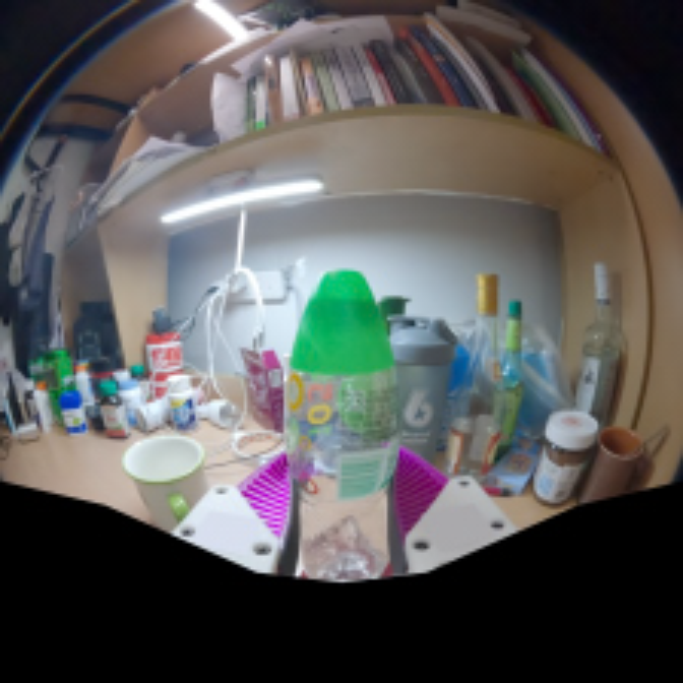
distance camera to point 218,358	73.2 cm
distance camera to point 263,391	46.0 cm
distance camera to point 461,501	7.9 cm
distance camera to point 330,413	10.2 cm
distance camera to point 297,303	64.2 cm
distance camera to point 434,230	54.7 cm
